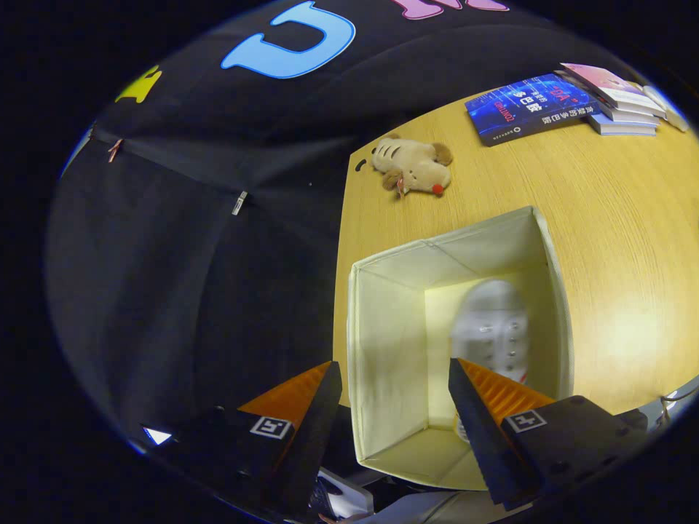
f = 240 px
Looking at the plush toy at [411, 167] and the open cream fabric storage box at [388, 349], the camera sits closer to the open cream fabric storage box.
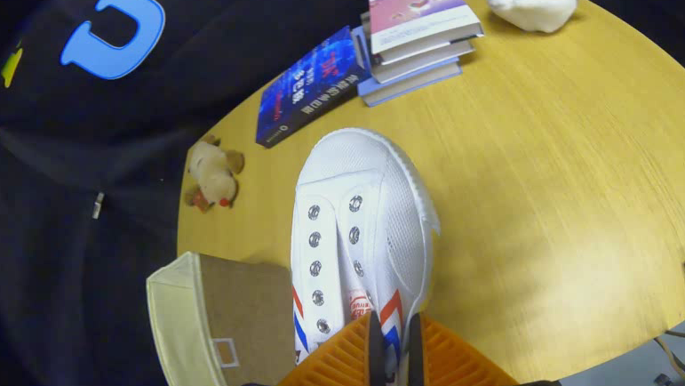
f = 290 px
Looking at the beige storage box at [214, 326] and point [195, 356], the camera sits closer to the beige storage box at [214, 326].
